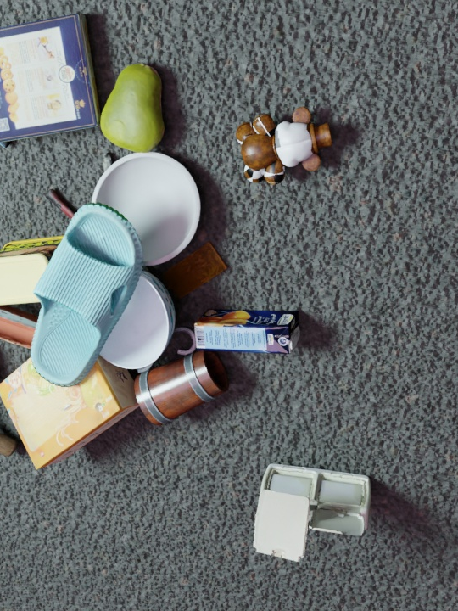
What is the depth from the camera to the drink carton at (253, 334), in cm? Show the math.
Edge pixels: (193, 330), (299, 331)
Physical size across the line of sight ≈ 14.0 cm
Size in pixels = √((299 - 193)² + (331 - 330)²) = 106 px
Focal length ≈ 780 px
Distance = focal length · physical size / size in pixels = 780 · 14.0 / 106 = 103.0 cm
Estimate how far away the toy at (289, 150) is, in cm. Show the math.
Edge pixels: (241, 155), (331, 135)
Physical size across the line of sight ≈ 11.3 cm
Size in pixels = √((331 - 241)² + (155 - 135)²) = 92 px
Distance = focal length · physical size / size in pixels = 780 · 11.3 / 92 = 95.8 cm
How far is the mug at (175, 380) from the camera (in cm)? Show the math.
Edge pixels: (138, 405), (222, 363)
Physical size across the line of sight ≈ 13.1 cm
Size in pixels = √((222 - 138)² + (405 - 363)²) = 94 px
Distance = focal length · physical size / size in pixels = 780 · 13.1 / 94 = 108.7 cm
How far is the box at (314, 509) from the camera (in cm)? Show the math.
Edge pixels: (255, 513), (369, 513)
Physical size across the line of sight ≈ 14.7 cm
Size in pixels = 369 - 255 = 114 px
Distance = focal length · physical size / size in pixels = 780 · 14.7 / 114 = 100.6 cm
